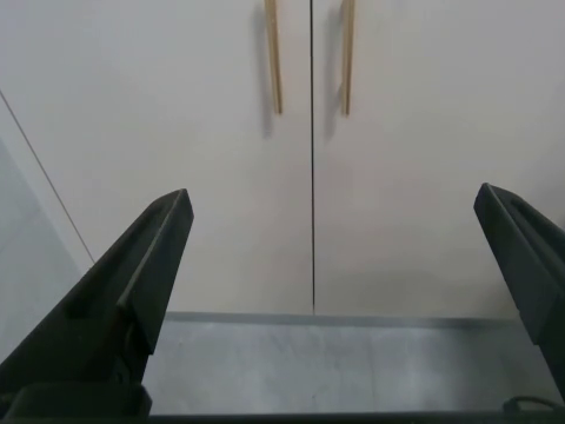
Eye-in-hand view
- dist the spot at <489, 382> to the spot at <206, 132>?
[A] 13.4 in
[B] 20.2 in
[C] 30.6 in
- [C]
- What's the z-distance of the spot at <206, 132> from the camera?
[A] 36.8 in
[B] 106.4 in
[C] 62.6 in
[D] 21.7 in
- [D]
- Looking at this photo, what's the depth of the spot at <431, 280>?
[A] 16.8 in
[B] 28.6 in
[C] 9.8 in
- [B]
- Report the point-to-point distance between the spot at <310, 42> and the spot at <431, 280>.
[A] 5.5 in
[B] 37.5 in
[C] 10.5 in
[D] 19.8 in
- [D]
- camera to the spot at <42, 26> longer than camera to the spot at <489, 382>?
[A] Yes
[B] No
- [B]
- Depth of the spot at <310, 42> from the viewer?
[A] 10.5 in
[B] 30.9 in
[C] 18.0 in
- [C]
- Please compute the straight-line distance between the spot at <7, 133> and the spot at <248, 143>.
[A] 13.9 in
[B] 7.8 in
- [A]
